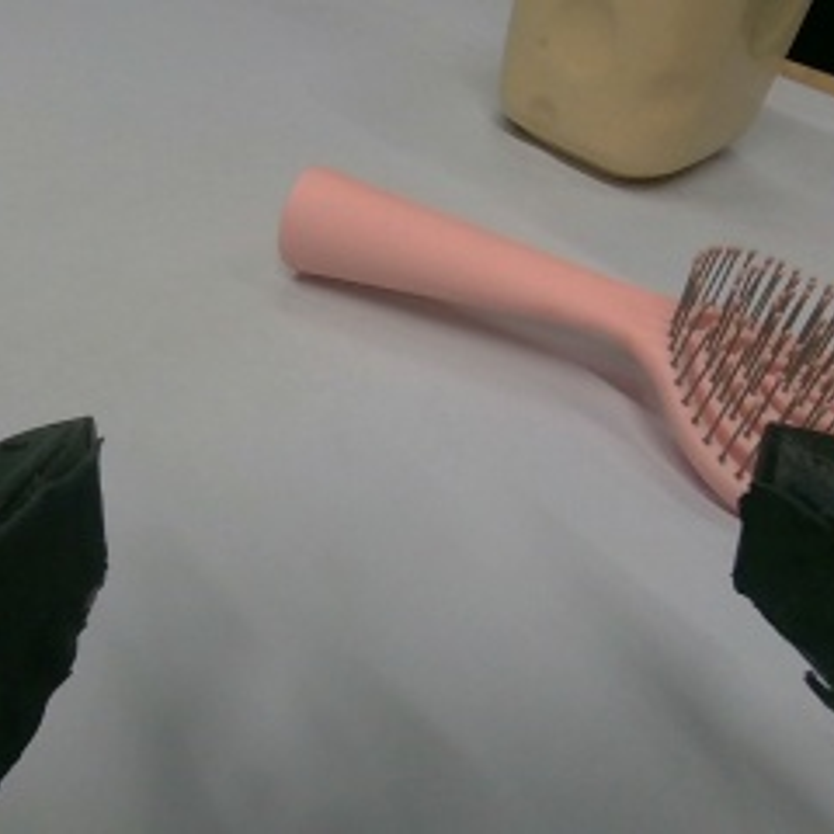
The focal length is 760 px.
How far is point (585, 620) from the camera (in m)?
0.152
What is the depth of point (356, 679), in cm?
14.0
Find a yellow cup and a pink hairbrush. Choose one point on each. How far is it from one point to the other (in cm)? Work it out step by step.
Yellow cup: pixel (648, 81), depth ≈ 25.0 cm
Pink hairbrush: pixel (721, 349), depth ≈ 18.4 cm
Gap across the image ≈ 9.6 cm
Depth gap = 25.0 − 18.4 = 6.6 cm
Straight-line distance = √(gap across the image² + depth gap²) = √(9.6² + 6.6²) = 11.6 cm
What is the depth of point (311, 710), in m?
0.136
